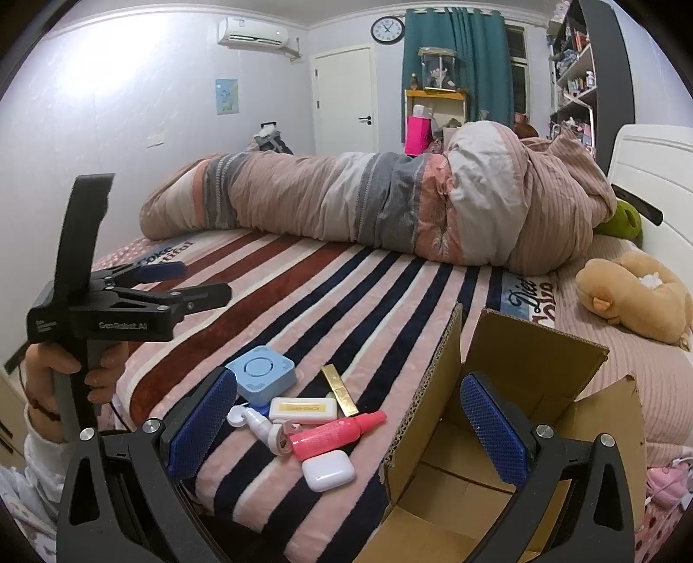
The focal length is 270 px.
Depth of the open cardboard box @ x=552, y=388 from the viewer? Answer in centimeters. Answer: Its depth is about 18.5 cm.
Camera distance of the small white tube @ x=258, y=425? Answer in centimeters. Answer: 27.5 cm from the camera.
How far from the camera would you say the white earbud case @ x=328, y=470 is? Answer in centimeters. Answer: Roughly 23.4 cm from the viewpoint.
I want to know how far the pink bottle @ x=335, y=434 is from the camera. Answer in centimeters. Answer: Approximately 26.9 cm.
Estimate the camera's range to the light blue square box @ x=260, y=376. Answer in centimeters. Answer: 33.0 cm or so.
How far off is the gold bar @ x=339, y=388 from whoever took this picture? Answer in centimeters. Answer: Somewhere near 33.5 cm.
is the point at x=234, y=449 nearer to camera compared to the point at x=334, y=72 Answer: yep
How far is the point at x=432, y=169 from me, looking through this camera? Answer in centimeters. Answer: 56.2 cm or so.
